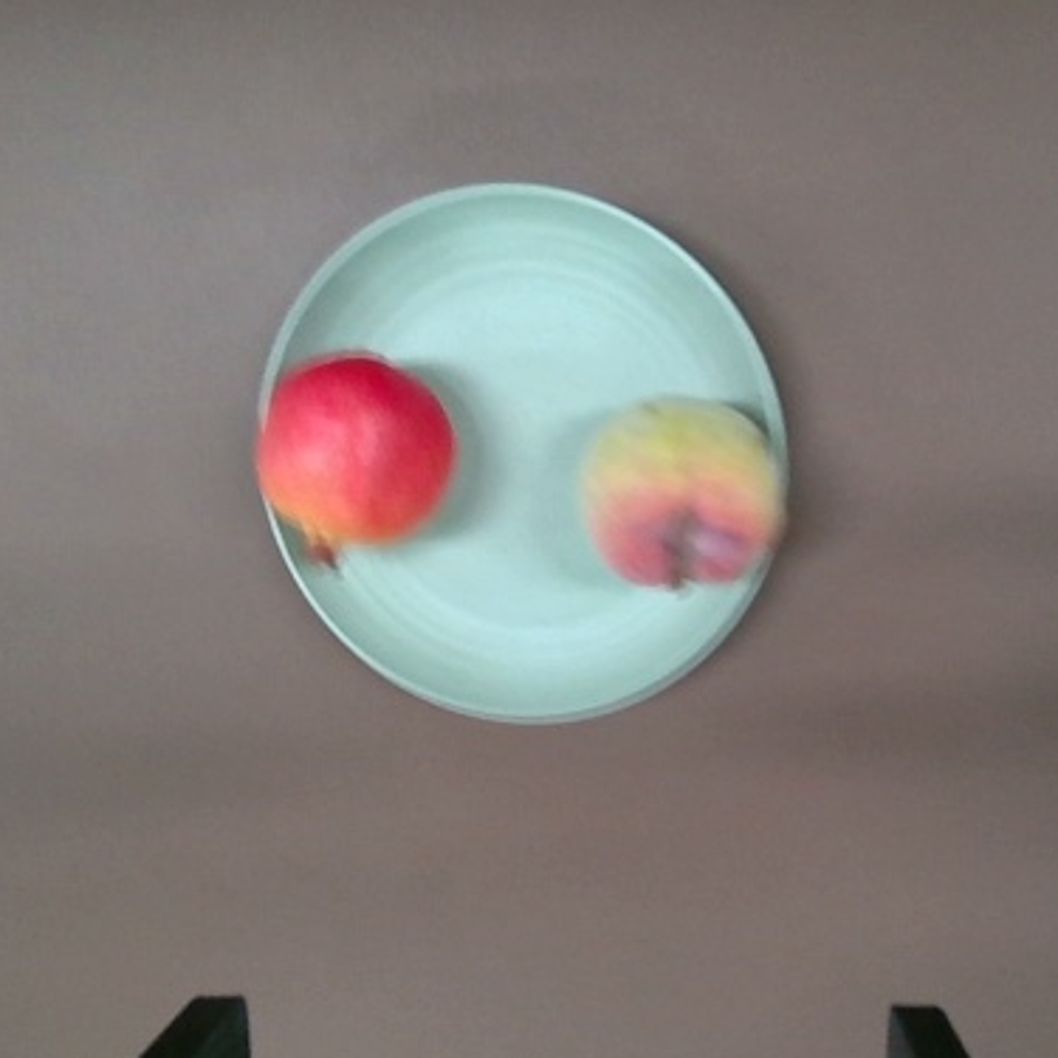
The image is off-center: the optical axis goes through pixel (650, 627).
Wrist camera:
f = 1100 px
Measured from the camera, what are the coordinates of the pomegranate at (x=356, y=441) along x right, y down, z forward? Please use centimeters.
-11.4, -7.3, 42.5

